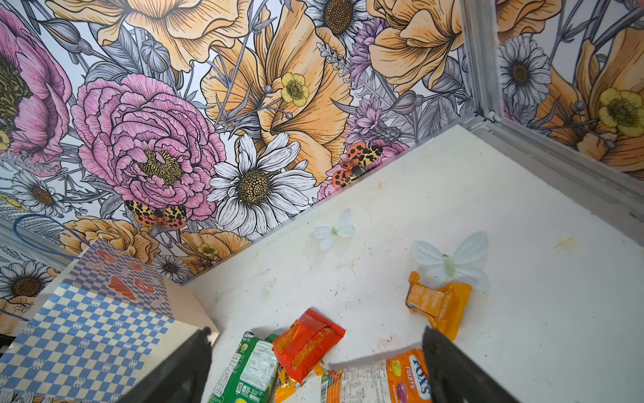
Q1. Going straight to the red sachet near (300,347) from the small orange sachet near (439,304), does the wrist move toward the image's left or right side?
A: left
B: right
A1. A

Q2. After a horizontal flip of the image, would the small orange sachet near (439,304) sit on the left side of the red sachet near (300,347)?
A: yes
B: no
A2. A

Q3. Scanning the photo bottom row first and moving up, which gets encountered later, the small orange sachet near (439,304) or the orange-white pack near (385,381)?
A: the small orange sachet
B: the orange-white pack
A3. A

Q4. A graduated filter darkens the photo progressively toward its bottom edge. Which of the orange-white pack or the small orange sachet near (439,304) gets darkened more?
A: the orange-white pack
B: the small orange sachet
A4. A

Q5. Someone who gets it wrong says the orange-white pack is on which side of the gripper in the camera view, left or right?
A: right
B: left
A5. B

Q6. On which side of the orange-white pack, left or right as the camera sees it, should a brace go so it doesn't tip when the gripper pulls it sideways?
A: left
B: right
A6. A

